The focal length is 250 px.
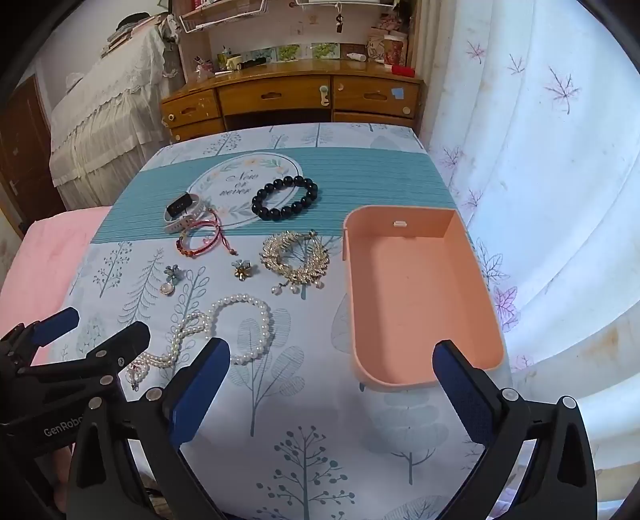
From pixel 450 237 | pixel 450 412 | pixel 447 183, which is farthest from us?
pixel 447 183

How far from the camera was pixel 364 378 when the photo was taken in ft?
0.619

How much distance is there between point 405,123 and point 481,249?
720 millimetres

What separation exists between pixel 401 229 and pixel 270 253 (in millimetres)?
151

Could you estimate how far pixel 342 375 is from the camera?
20.1cm

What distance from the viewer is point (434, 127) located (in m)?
0.599

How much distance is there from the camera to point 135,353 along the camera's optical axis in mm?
108

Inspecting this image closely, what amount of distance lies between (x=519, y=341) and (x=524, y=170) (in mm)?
253

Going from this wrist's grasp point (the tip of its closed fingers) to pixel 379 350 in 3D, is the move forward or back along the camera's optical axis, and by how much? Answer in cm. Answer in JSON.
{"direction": "forward", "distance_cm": 8.1}

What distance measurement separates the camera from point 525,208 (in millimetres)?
281

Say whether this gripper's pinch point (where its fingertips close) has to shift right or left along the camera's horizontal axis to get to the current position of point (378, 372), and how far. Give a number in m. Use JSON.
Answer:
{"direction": "right", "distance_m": 0.041}

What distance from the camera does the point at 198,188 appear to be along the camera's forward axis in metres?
0.363

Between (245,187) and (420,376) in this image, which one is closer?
(420,376)

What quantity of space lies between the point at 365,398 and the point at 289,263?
16.2cm

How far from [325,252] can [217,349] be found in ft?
0.645

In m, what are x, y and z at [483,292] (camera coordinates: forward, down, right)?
(0.197, 0.017, 0.143)

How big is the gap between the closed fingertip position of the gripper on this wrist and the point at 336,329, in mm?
98

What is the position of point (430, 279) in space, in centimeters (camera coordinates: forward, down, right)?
(25.2, 0.6, 10.9)

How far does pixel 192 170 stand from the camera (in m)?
0.402

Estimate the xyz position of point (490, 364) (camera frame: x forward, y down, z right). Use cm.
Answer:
(17.0, 7.8, 14.0)

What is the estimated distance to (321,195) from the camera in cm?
33.5

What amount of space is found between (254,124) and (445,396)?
1.160 metres

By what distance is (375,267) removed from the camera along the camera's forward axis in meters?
0.260

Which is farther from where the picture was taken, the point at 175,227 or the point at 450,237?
the point at 175,227

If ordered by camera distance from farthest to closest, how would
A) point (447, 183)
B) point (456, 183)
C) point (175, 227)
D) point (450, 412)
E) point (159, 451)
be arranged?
point (447, 183) → point (456, 183) → point (175, 227) → point (450, 412) → point (159, 451)

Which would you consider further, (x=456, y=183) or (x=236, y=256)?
(x=456, y=183)

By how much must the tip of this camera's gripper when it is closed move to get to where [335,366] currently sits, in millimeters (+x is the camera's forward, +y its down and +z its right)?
(77, 45, 3)
